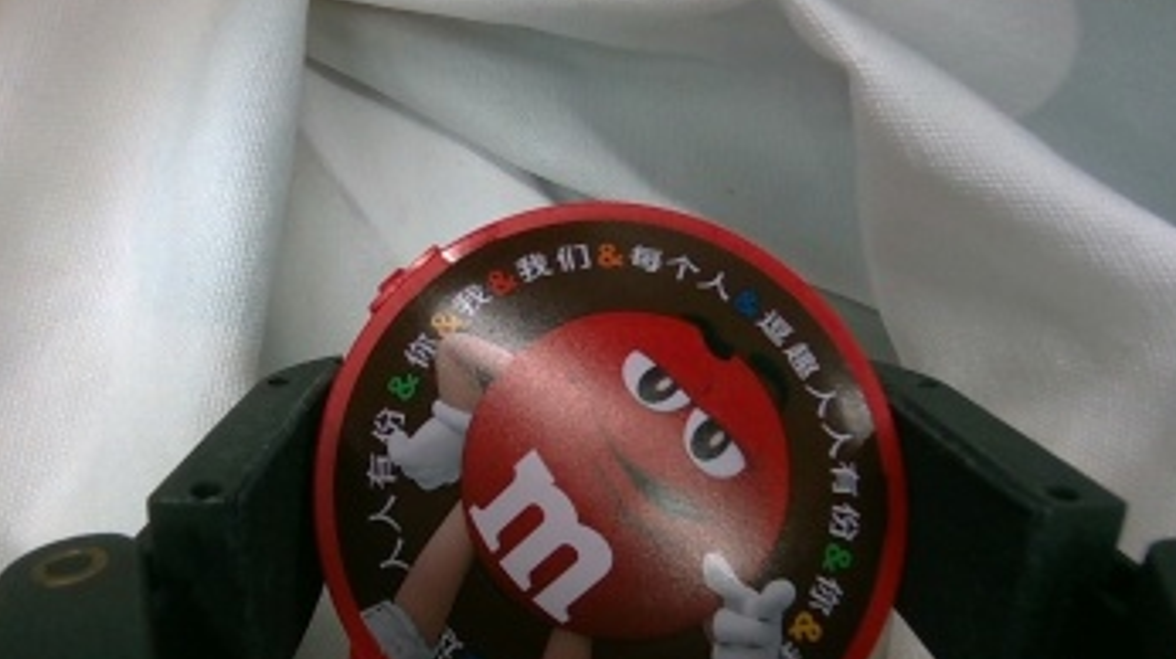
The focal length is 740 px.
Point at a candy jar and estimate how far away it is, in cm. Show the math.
Pixel: (610, 494)
Edges: (317, 482), (902, 482)
Size in the image = 902 - 317 = 585 px
Real size ≈ 5.5 cm
Distance = focal length × real size / size in the image = 740 × 5.5 / 585 = 7.0 cm
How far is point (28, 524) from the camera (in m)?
0.109
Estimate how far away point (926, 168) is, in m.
0.106
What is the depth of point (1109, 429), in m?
0.114
